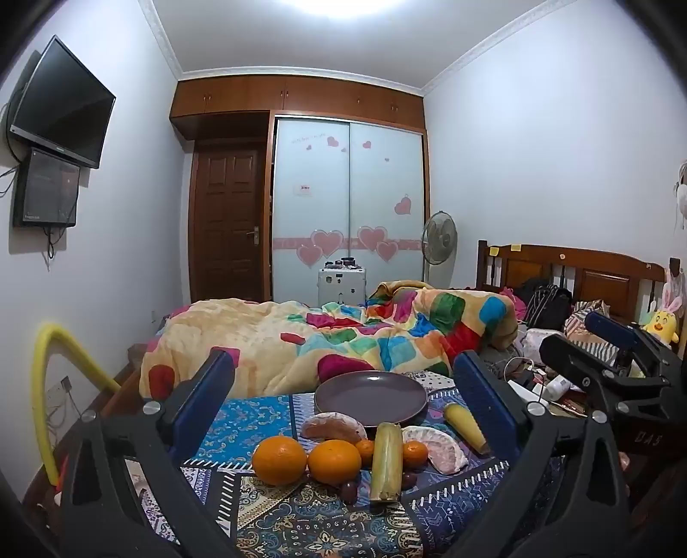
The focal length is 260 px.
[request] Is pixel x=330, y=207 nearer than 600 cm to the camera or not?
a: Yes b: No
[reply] a
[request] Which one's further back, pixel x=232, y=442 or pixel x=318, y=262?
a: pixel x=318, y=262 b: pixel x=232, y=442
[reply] a
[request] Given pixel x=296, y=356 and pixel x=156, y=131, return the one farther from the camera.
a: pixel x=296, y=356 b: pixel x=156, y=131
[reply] b
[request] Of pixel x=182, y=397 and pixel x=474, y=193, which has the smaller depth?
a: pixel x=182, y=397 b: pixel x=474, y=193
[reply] a
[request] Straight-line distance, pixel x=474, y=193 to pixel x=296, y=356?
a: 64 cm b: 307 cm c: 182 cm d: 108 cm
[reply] c
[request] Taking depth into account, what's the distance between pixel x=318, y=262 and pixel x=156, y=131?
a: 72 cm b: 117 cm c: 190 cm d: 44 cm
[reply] c
